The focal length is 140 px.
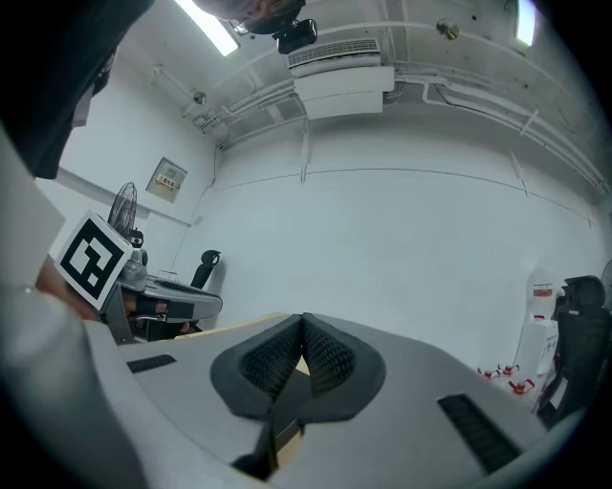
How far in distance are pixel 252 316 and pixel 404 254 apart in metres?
1.36

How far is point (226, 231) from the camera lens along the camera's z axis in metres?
1.62

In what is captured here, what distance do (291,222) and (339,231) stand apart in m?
0.46

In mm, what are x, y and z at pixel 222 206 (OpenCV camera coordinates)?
(-1140, -462, 1797)

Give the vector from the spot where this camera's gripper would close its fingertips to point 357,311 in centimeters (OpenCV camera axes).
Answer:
(36.4, 44.4, 80.9)

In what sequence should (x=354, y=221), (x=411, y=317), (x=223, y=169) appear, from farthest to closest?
(x=223, y=169) > (x=354, y=221) > (x=411, y=317)

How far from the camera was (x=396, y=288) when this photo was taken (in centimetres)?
86.1

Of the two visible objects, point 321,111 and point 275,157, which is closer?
point 321,111

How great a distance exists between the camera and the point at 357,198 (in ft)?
3.73

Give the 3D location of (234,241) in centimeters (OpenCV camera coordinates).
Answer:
(-79.4, 0.8, 152.6)

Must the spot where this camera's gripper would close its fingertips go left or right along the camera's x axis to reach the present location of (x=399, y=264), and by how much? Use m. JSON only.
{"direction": "right", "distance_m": 0.655}

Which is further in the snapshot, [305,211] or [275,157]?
[275,157]

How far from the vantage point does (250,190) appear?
5.445 feet

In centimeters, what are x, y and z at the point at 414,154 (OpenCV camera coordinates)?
(100.0, -79.4, 102.8)

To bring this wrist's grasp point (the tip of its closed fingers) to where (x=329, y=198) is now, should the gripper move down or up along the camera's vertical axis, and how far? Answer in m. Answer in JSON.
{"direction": "up", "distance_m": 0.425}

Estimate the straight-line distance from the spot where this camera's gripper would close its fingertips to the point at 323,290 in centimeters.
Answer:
100.1

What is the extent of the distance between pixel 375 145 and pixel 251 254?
164.0cm

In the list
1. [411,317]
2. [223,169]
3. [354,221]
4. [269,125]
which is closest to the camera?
[411,317]

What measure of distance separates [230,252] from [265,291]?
63.7cm

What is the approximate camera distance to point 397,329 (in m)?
0.78

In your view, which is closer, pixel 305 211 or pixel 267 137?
pixel 305 211

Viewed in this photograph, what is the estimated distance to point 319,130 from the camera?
1.53 metres

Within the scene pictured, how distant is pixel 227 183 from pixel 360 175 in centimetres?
181.4

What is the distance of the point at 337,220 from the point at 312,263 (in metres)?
0.40

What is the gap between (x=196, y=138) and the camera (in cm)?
170.2

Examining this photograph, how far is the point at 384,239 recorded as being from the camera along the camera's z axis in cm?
97.7

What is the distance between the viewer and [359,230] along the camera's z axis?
1.07 metres
